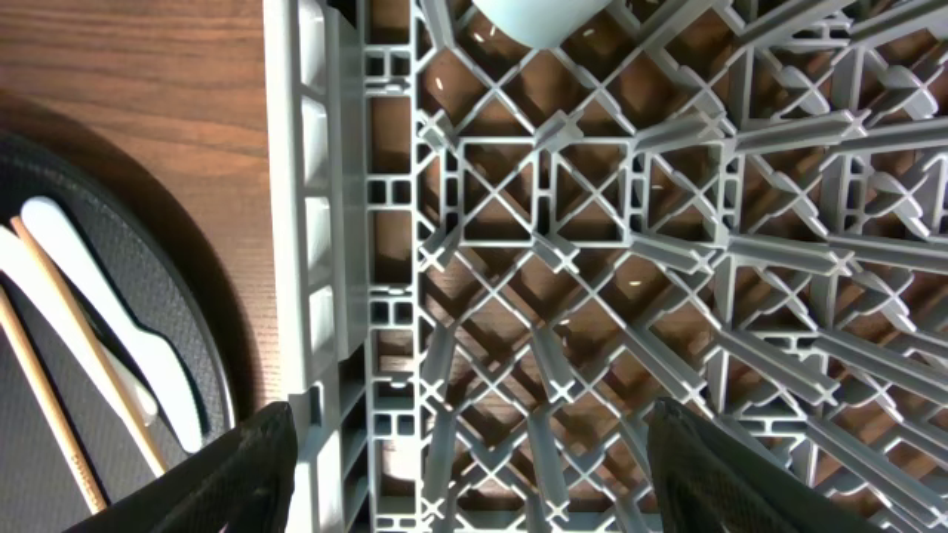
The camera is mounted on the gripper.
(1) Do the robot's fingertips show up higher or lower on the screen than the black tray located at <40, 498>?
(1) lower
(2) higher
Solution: 2
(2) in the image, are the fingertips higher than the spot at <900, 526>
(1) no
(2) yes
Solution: 2
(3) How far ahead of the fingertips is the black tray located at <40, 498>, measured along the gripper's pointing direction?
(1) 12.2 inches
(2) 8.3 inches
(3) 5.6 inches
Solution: 3
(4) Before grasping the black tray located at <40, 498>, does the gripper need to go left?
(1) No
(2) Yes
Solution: 2
